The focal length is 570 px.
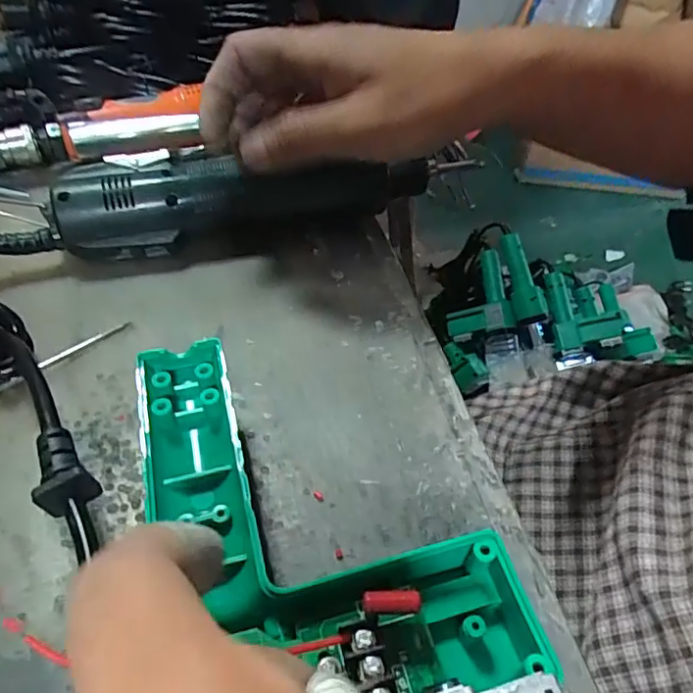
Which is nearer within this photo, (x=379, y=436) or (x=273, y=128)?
(x=379, y=436)

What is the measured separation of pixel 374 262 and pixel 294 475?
0.145 meters

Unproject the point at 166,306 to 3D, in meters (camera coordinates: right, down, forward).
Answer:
(-0.092, -0.021, 0.290)

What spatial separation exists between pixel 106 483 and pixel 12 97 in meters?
0.317

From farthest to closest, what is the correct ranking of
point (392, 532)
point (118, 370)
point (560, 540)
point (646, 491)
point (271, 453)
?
point (560, 540) > point (646, 491) > point (118, 370) > point (271, 453) > point (392, 532)

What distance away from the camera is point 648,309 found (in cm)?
152.2

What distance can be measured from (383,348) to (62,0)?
41.3cm

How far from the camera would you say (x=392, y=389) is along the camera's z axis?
0.822ft

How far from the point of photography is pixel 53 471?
0.598 feet

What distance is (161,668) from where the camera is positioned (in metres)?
0.071

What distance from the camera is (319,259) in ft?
1.054

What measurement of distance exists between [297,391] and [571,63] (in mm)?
191

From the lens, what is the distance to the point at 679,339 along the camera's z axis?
135.4 centimetres

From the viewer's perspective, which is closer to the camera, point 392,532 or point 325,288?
point 392,532

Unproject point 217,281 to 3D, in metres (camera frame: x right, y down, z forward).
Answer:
(-0.071, -0.035, 0.311)

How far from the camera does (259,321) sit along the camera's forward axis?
28.5 centimetres

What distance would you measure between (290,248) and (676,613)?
0.262 m

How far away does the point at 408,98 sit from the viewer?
0.784 ft

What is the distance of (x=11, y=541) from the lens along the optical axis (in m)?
0.202

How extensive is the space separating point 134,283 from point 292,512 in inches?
6.47

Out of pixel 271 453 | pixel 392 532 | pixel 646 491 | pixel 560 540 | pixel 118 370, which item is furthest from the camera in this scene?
pixel 560 540

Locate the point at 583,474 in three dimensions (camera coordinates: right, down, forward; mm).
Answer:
(153, 83, 364)

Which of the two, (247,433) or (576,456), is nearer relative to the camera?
(247,433)
